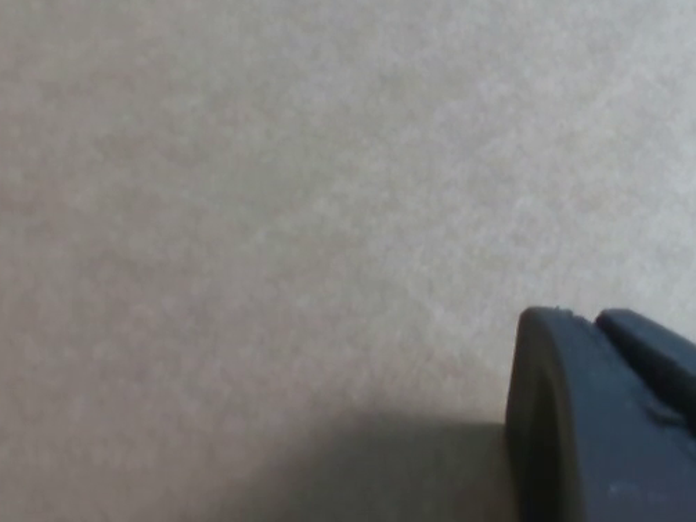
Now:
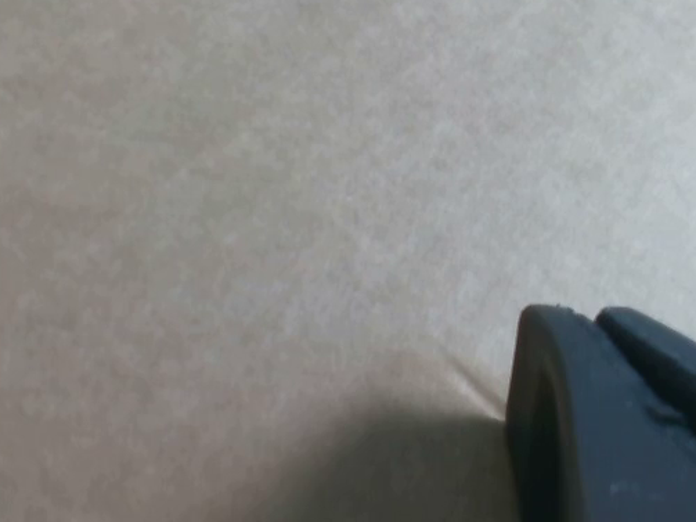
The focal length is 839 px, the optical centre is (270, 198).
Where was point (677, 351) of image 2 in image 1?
on the gripper
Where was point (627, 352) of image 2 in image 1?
on the gripper
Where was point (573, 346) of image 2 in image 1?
on the gripper
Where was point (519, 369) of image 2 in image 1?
on the gripper
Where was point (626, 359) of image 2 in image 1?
on the gripper
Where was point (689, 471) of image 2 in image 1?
on the gripper
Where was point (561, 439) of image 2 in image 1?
on the gripper
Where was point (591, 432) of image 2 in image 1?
on the gripper
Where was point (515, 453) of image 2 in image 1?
on the gripper
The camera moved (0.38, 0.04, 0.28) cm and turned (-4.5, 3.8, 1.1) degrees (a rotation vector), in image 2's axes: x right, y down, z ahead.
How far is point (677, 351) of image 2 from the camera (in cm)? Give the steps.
Match in image 1: it moves with the camera, so can't triangulate
Estimated depth ≈ 10.4 cm
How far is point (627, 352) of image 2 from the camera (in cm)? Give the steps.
Match in image 1: it moves with the camera, so can't triangulate
Estimated depth ≈ 10.4 cm
